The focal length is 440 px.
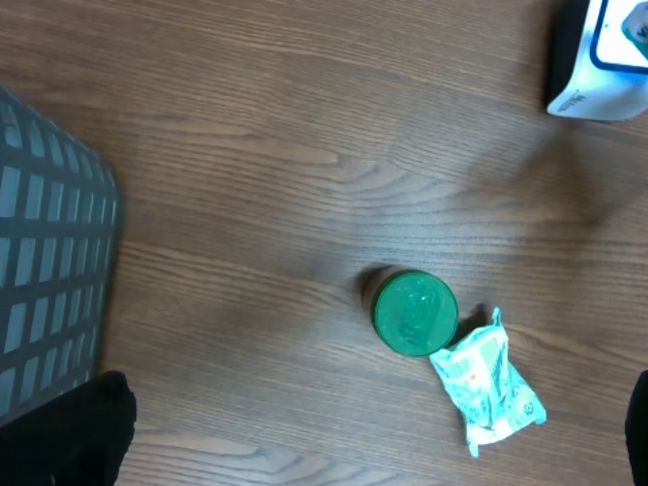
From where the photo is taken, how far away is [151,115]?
416 millimetres

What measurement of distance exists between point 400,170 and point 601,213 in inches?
8.15

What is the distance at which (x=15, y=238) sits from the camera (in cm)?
23.5

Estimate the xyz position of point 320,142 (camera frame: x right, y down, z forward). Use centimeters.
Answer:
(-0.2, -9.5, 41.6)

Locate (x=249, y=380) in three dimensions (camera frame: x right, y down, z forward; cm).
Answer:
(-6.9, 12.8, 41.4)

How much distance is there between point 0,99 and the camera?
0.224m

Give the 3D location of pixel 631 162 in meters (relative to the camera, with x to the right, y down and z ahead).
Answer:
(0.309, -0.081, 0.417)

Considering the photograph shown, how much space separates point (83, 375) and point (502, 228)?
0.387 metres

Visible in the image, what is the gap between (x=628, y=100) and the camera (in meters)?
0.370

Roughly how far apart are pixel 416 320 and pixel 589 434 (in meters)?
0.249

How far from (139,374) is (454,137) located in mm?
370

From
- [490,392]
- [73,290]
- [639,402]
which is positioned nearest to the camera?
[639,402]

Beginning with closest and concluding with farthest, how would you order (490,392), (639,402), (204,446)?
(639,402), (490,392), (204,446)

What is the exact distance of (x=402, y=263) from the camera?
41.5 centimetres

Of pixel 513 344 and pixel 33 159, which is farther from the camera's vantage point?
pixel 513 344

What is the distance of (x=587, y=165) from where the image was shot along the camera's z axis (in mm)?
417

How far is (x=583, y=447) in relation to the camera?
16.32 inches

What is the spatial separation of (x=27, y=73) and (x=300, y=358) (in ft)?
1.184

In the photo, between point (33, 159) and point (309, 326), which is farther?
point (309, 326)

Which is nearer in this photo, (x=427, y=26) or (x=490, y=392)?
(x=490, y=392)

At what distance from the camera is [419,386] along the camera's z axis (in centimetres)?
41.4

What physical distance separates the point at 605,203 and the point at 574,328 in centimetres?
12.9

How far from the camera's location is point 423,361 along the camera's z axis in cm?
41.5
